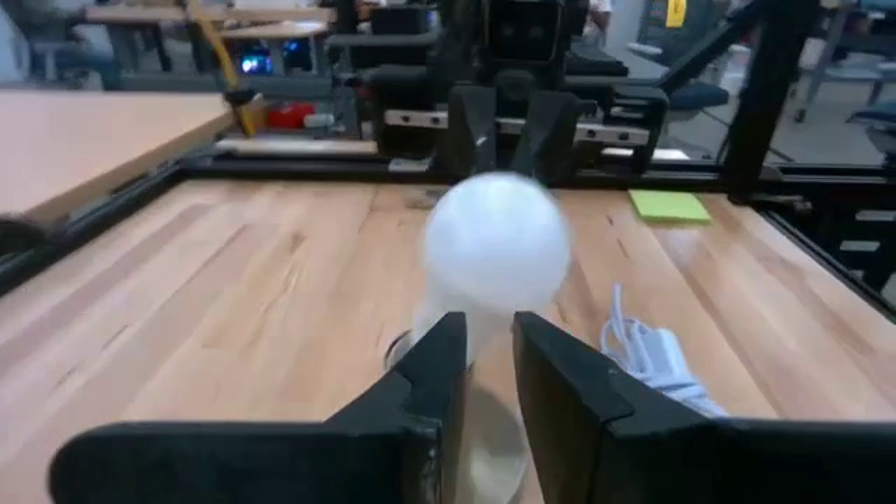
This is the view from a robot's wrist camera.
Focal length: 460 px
Question: If we only count the gripper's forward direction, how far is the bulb from the fingertips? Roughly is fine. Tell me briefly.
Answer: Around 0.06 m to go.

